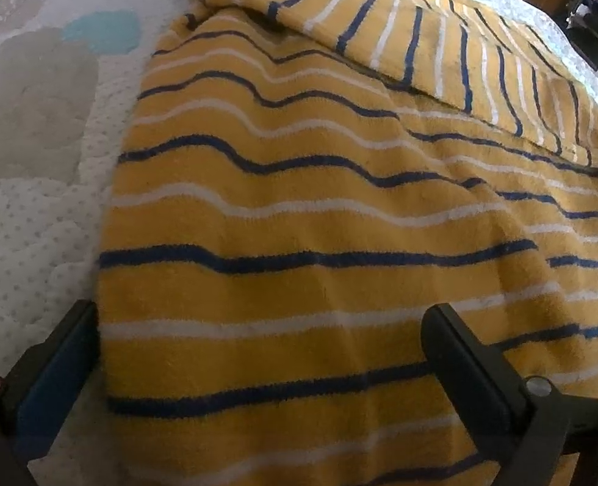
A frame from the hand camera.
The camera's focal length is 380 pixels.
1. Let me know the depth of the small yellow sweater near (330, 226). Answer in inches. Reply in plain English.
The small yellow sweater near (330, 226) has a depth from the camera of 4.9 inches.
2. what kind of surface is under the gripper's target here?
a pale quilted bedspread with dots
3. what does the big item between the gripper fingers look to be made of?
soft knit fabric
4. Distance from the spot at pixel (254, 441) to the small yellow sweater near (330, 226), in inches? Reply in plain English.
The direct distance between the small yellow sweater near (330, 226) and the spot at pixel (254, 441) works out to 2.8 inches.
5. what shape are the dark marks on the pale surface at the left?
small round dots
